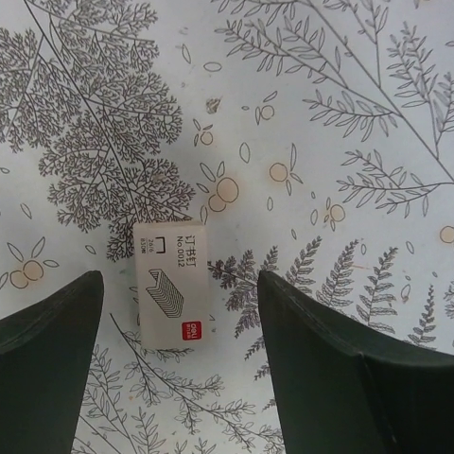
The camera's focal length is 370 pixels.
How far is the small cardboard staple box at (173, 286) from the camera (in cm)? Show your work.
Physical size ≈ 5.5 cm
Opposite edges: (169, 222), (177, 347)
Size in pixels = √((177 − 169)² + (347 − 222)²) = 125 px
Distance from the camera = focal length × physical size / size in pixels = 370 × 5.5 / 125 = 16.3 cm
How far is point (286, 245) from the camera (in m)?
0.172
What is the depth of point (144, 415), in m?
0.186
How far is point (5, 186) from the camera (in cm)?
16.2
